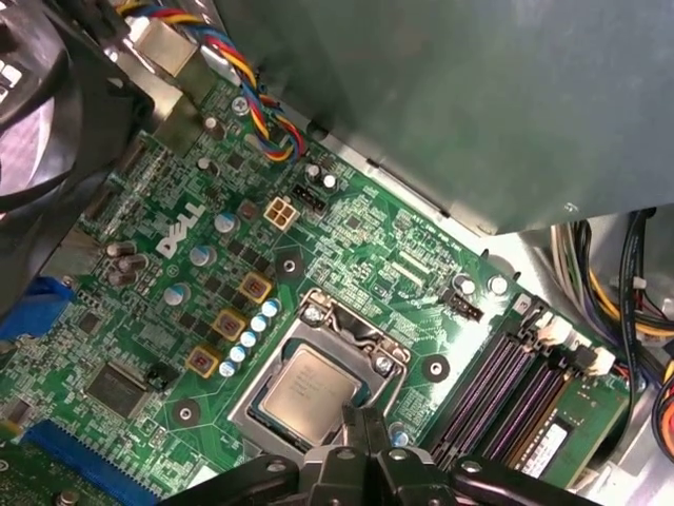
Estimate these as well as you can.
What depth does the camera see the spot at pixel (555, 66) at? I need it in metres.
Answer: about 0.07 metres
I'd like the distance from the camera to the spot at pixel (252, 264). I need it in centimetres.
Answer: about 18 centimetres
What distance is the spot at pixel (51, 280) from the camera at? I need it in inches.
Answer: about 7 inches
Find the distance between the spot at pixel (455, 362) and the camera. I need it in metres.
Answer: about 0.18 metres
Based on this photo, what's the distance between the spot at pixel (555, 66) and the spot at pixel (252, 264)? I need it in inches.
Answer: about 5 inches
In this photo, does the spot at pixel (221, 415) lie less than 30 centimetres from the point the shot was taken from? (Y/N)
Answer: Y
